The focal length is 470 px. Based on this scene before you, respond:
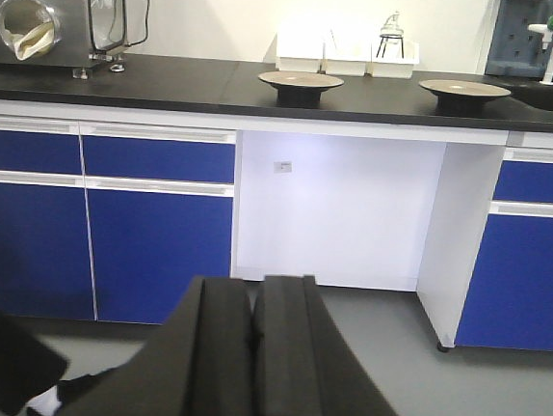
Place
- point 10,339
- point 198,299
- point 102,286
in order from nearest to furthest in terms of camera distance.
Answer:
point 198,299 < point 10,339 < point 102,286

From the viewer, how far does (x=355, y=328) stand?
5.163 ft

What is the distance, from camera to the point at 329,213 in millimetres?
1634

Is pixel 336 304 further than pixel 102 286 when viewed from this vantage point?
Yes

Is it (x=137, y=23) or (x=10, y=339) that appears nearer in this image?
(x=10, y=339)

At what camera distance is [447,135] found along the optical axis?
114.5cm

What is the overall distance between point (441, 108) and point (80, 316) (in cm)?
113.3

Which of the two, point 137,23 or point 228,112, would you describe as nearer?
point 228,112

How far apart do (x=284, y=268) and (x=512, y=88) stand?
0.973 meters

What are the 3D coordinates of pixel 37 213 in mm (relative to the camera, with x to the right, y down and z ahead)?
(-629, 15, 1233)

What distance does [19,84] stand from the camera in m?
1.139

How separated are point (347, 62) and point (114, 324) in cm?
112.0

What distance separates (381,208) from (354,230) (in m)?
0.117

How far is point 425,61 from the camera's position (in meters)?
1.784

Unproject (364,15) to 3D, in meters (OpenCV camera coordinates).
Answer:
(0.317, -0.692, 1.715)

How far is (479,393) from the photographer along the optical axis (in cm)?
136.1

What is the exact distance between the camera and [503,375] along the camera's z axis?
4.686 ft

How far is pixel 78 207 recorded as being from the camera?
4.029ft

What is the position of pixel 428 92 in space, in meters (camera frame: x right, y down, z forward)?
(0.438, -0.335, 1.391)

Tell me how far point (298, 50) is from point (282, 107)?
74.0 cm

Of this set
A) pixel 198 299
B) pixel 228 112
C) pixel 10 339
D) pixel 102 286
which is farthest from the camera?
pixel 102 286

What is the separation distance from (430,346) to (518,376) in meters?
0.246

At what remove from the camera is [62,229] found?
1252 millimetres
